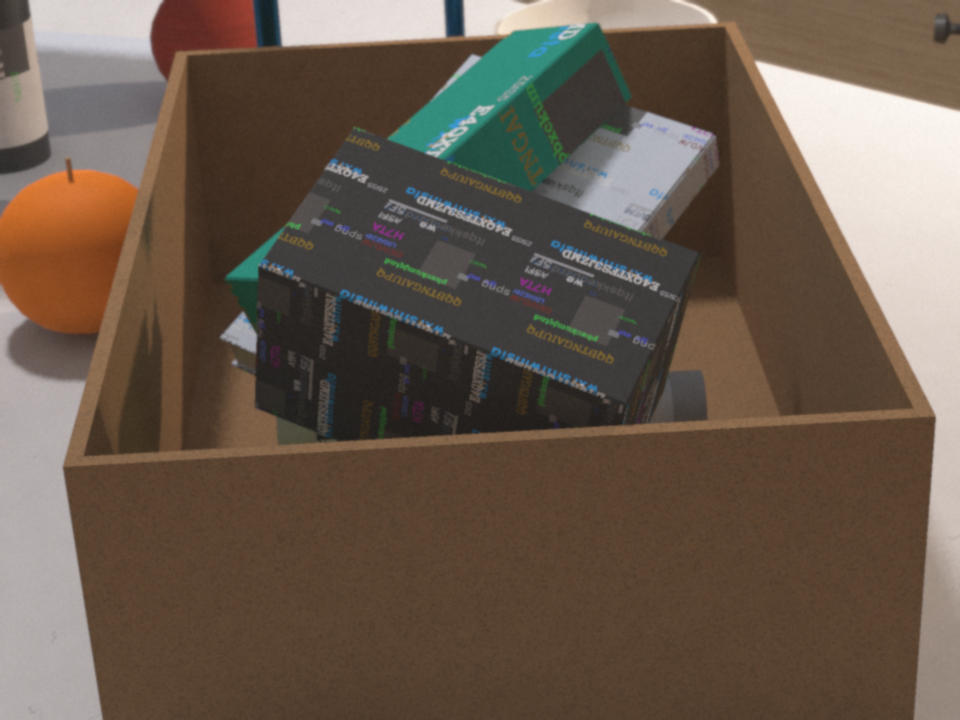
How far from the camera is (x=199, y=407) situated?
869 mm

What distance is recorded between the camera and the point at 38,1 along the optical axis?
4.657 ft

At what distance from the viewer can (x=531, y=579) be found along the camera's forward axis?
2.034ft

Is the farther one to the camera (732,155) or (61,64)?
(61,64)

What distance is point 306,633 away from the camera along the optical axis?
625mm

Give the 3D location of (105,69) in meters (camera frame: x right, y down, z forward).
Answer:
(-0.231, -0.179, 1.240)

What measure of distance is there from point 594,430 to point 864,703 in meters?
0.135

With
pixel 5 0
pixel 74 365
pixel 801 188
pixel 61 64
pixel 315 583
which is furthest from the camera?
pixel 61 64

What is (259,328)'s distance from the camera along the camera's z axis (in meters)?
0.646

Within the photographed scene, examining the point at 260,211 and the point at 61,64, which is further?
the point at 61,64

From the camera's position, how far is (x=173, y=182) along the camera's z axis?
2.790 ft

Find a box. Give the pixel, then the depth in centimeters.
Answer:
(459, 306), 62.1 centimeters

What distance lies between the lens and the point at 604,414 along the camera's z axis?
0.609 m

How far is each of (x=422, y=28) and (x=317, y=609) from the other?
76.9 cm

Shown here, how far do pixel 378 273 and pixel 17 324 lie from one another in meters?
0.380

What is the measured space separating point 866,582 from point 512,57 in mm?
287

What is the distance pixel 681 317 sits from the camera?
664mm

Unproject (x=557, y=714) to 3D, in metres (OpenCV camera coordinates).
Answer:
(0.025, 0.114, 0.644)
